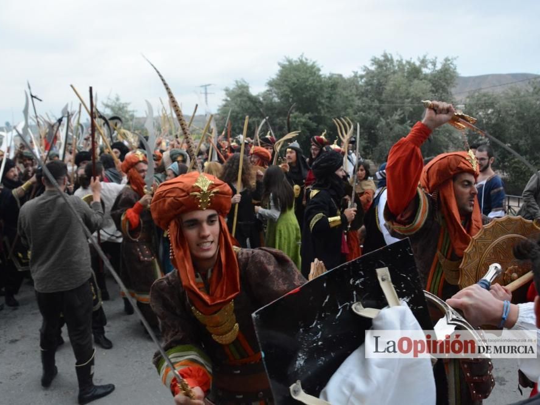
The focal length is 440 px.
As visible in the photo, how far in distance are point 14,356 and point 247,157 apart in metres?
3.34

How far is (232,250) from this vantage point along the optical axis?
2.02 meters

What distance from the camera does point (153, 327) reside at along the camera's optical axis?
5.23 m

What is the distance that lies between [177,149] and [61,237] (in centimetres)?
394

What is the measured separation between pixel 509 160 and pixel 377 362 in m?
19.9

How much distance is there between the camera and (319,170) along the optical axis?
4.38 m

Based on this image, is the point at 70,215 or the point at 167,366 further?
the point at 70,215

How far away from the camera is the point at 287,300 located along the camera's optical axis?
1176 mm

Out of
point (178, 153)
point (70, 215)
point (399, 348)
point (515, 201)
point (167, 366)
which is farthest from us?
point (515, 201)

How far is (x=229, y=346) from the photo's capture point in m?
2.03

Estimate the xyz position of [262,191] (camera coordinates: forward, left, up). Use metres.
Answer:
(5.54, 0.10, 0.14)

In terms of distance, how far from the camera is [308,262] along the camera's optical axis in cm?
455

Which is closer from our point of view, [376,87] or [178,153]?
[178,153]

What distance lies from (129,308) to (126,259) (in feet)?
3.66

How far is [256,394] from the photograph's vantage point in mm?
2051

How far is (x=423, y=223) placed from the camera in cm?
247

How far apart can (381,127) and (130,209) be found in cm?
2251

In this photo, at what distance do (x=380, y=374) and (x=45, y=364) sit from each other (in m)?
3.76

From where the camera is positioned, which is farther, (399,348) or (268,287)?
(268,287)

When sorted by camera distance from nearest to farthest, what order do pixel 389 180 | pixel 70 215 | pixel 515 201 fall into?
pixel 389 180, pixel 70 215, pixel 515 201

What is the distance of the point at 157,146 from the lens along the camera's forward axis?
414 inches

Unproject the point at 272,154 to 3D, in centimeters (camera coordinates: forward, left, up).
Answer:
(809, -5, 89)

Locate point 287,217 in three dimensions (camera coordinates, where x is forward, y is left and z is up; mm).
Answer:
(5270, -207, -176)
